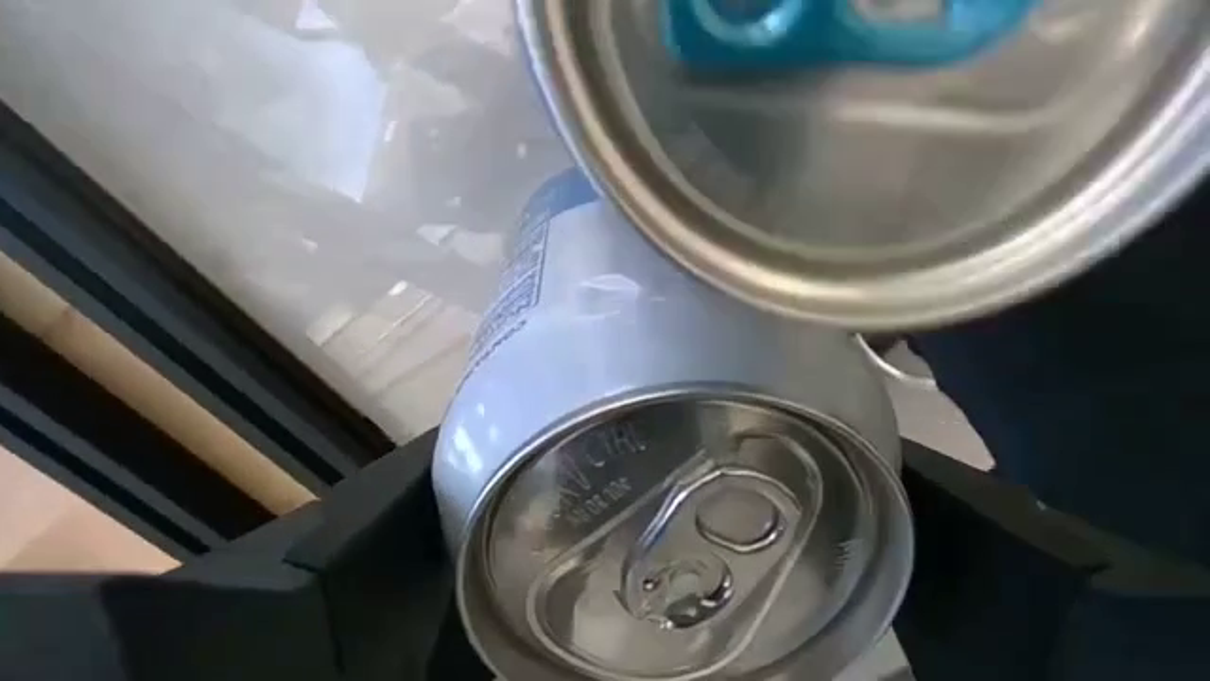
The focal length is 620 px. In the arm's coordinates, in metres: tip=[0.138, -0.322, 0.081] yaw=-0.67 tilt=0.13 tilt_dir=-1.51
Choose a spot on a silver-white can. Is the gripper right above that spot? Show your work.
Silver-white can: pixel (674, 496)
Spot straight below the gripper: (666, 453)
Offset right in the image ~ -0.006 m
Offset up in the image ~ 0.021 m (as if seen from straight overhead; perspective puts the point's pixel below the landing spot)
Image right, in the arm's axes = (cos(yaw), sin(yaw)) = (cos(-0.67), sin(-0.67)) = (0.784, -0.621)
Image up, in the arm's axes = (-sin(yaw), cos(yaw)) = (0.621, 0.784)
Move = offset right * image right + offset up * image up = -0.006 * (0.784, -0.621) + 0.021 * (0.621, 0.784) = (0.008, 0.020) m
Goal = tip + move = (0.138, -0.322) + (0.008, 0.020) = (0.146, -0.302) m
Length of the move = sqrt(0.008**2 + 0.020**2) = 0.022 m
Lined up (within 0.02 m)? 0.022 >= 0.02, so no
